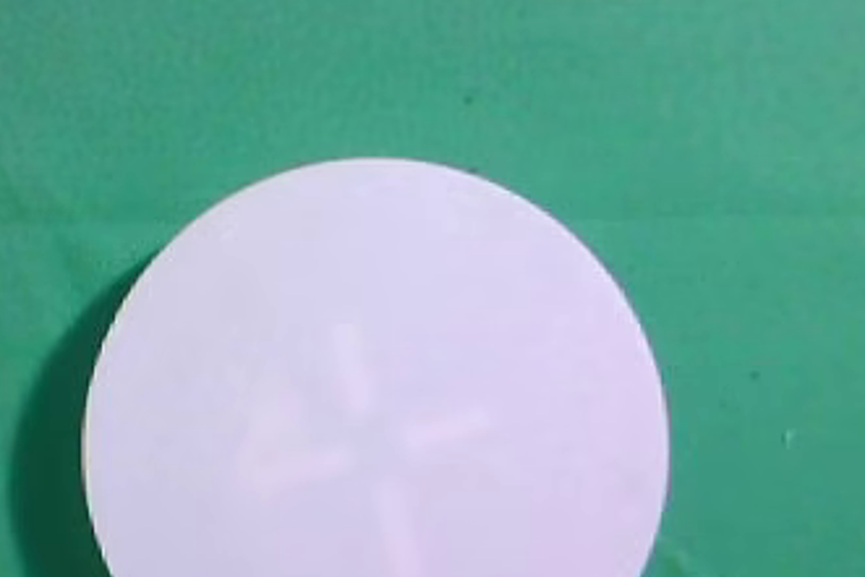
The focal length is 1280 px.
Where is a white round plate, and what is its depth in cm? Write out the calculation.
Pixel: (375, 398)
Endpoints: (96, 361), (666, 486)
Size in pixels = √((666 - 96)² + (486 - 361)²) = 584 px
Real size ≈ 11.9 cm
Distance = focal length · real size / size in pixels = 1280 · 11.9 / 584 = 26.1 cm
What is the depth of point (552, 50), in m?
0.272
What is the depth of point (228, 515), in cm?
26.6
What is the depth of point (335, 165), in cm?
26.6
